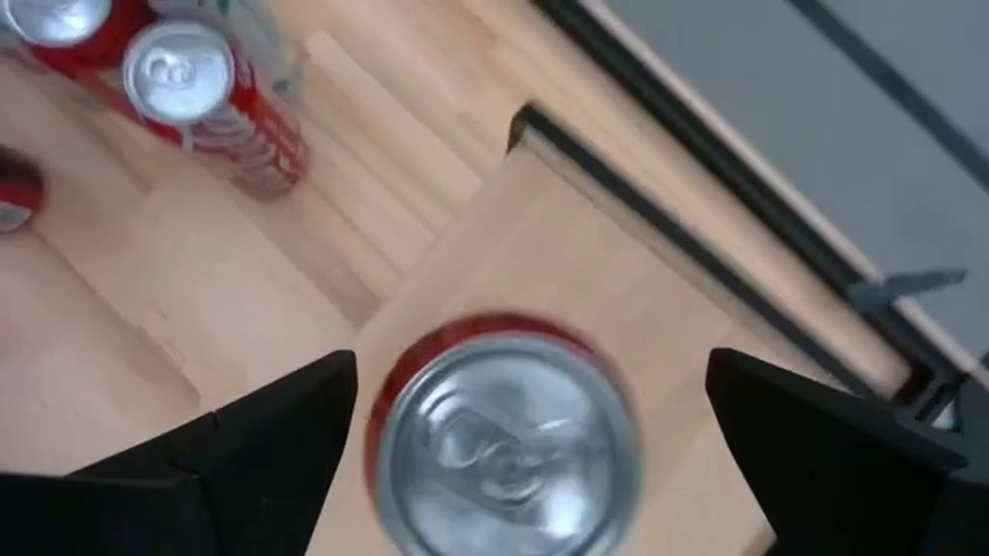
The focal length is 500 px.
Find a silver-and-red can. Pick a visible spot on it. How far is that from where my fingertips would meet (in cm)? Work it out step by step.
Where the fingertips would meet: pixel (539, 368), depth ≈ 10.9 cm
Silver-and-red can: pixel (193, 90), depth ≈ 25.3 cm
Ahead = object depth - fingertip depth = 25.3 - 10.9 = 14.4 cm
Right of the fingertips ≈ -16.1 cm
Down from the fingertips ≈ -11.6 cm
Straight-line distance = sqrt(ahead^2 + right^2 + down^2) = sqrt(14.4^2 + (-16.1)^2 + (-11.6)^2) = 24.5 cm
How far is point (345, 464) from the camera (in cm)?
21.9
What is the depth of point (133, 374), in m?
0.353
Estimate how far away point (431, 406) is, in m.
0.179
